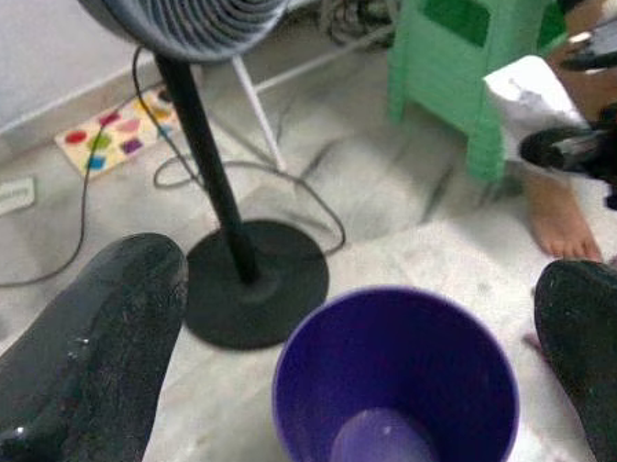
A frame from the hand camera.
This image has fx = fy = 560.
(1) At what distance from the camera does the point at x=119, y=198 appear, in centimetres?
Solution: approx. 122.3 cm
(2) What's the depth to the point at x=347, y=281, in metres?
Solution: approx. 1.054 m
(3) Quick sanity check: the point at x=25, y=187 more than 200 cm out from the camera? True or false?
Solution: false
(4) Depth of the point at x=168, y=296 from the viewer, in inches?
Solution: approx. 3.7 in
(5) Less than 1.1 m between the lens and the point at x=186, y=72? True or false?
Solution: true
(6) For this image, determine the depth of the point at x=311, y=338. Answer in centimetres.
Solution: approx. 71.7 cm
